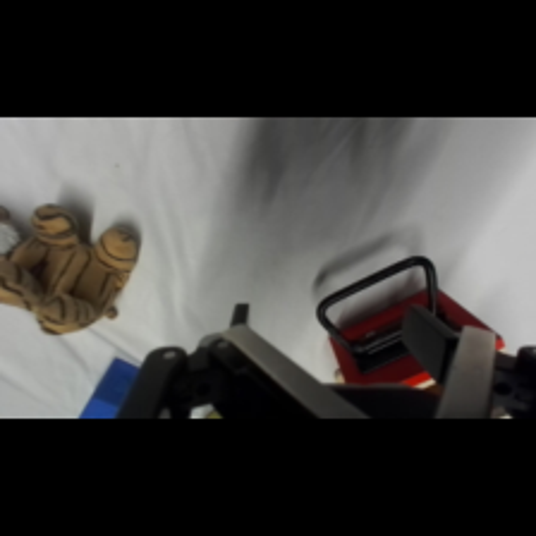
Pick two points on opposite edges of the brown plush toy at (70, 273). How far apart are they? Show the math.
Actual size: about 9.0 cm
Edges: (70, 211), (70, 331)
Size in the image = 331 - 211 = 120 px
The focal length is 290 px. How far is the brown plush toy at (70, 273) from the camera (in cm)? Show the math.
Distance from the camera = focal length * actual size / size in the image = 290 * 9.0 / 120 = 21.8 cm
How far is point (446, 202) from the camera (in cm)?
26.2
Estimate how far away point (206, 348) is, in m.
0.11
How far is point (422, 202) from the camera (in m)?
0.26
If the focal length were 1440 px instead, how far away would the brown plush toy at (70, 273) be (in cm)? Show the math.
Distance from the camera = focal length * actual size / size in the image = 1440 * 9.0 / 120 = 108.0 cm
